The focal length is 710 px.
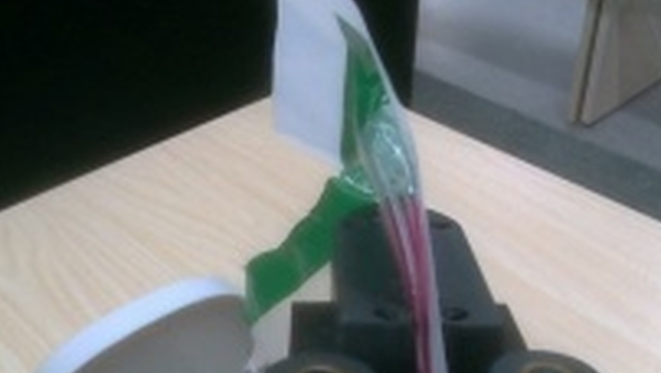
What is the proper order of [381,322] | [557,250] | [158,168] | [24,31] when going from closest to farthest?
[381,322], [557,250], [158,168], [24,31]

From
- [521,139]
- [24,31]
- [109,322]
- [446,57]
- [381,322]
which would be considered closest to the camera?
[381,322]

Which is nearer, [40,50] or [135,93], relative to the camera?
[40,50]

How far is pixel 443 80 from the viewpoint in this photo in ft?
6.999

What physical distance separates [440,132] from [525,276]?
189 mm

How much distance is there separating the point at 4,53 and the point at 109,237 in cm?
49.1

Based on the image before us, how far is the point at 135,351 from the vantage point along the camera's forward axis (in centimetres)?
18.7

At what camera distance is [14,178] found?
957 mm

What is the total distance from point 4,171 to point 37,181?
5.1 cm

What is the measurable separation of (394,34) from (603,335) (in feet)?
3.781

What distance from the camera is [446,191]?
0.542m

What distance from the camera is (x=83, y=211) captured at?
21.12 inches

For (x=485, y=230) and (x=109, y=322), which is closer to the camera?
(x=109, y=322)

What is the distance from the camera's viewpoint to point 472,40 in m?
2.354

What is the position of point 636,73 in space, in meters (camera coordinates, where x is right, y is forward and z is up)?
(0.818, 1.920, 0.301)

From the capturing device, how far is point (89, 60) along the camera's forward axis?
98.0 centimetres

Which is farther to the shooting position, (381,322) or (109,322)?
(109,322)

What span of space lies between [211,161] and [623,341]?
0.339 m

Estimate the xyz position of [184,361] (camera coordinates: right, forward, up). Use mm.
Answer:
(-42, 202, -50)

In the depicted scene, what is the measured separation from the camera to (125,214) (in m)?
0.532

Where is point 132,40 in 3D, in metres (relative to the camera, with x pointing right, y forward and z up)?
(-0.282, 1.018, 0.207)

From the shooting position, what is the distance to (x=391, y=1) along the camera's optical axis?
56.96 inches

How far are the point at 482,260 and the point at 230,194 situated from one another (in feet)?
0.647
